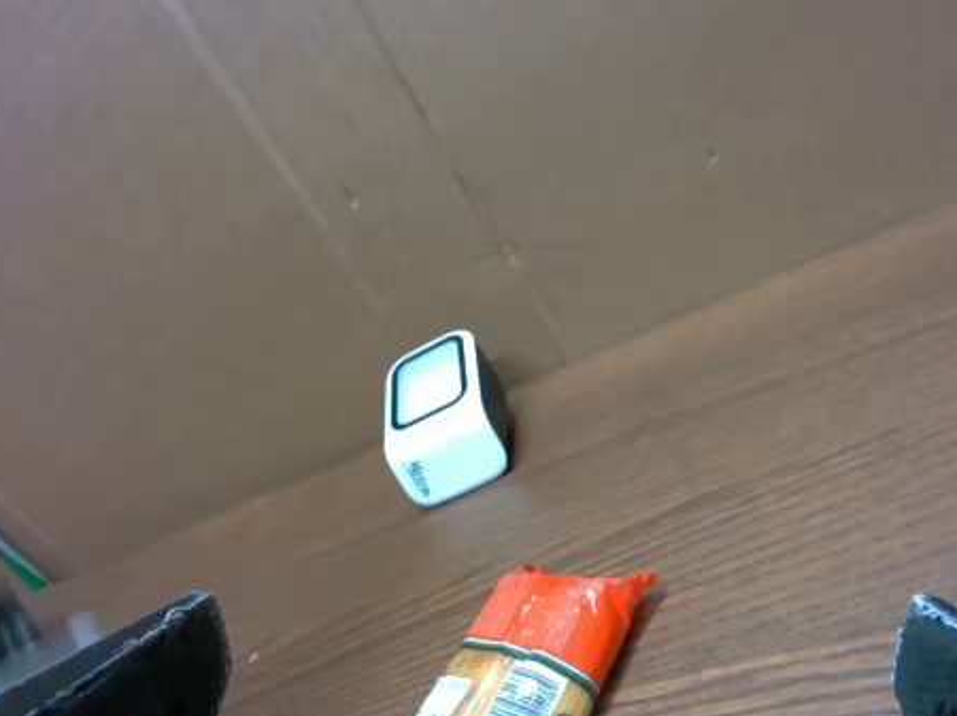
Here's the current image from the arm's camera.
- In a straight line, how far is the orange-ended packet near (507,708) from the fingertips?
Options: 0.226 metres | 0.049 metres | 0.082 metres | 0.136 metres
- 0.226 metres
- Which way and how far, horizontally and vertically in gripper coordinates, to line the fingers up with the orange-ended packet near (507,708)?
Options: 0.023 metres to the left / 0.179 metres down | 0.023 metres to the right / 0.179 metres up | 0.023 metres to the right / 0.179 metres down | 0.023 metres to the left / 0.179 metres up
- 0.023 metres to the left / 0.179 metres down
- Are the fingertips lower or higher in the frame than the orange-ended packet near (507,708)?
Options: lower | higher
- higher
